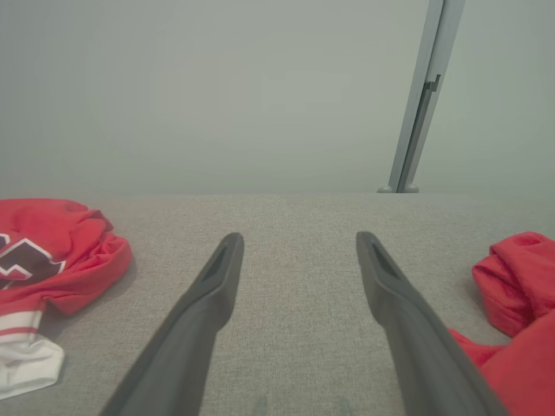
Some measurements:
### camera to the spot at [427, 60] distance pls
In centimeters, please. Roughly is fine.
58cm

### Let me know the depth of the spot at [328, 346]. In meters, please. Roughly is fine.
0.19m

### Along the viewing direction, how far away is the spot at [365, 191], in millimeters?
722mm

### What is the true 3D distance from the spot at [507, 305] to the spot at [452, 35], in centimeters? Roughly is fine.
60cm

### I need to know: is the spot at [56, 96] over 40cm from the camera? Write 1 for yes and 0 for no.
1

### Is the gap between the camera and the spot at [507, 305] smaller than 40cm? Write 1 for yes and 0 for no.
1

